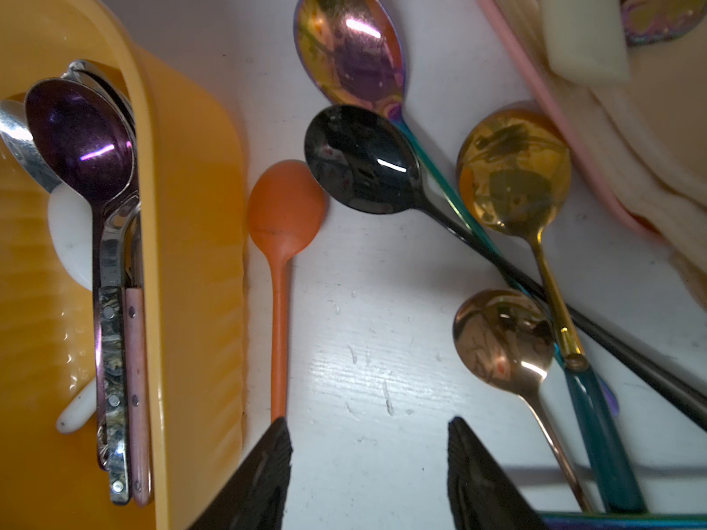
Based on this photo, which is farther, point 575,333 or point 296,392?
point 296,392

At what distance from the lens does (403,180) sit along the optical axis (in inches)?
4.88

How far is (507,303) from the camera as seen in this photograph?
11.0 cm

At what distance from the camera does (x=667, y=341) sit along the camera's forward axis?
116 mm

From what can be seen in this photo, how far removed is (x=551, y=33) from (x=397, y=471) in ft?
0.634

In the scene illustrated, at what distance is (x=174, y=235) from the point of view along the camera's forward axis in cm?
10.5

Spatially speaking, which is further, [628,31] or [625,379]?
[625,379]

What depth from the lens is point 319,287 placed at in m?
0.156

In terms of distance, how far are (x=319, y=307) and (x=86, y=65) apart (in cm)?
14.5

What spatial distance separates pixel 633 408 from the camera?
0.123 m

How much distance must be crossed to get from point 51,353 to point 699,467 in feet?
1.158

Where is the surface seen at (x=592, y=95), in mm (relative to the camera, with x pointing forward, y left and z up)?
(110, -91, 60)

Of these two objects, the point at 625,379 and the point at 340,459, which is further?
the point at 340,459

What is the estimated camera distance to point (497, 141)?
0.114 m

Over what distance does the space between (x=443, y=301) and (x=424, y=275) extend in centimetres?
1.4

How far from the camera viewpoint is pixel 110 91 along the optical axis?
0.443 feet

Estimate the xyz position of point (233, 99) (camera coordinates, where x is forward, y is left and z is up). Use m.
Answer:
(0.154, 0.061, 0.079)
